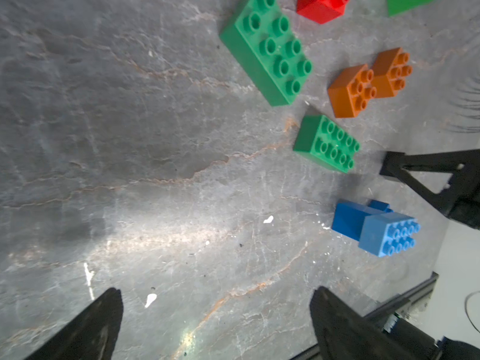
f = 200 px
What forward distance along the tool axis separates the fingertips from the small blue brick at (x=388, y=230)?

8.5 cm

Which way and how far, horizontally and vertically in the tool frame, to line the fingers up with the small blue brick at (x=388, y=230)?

16.1 cm to the right and 3.4 cm down

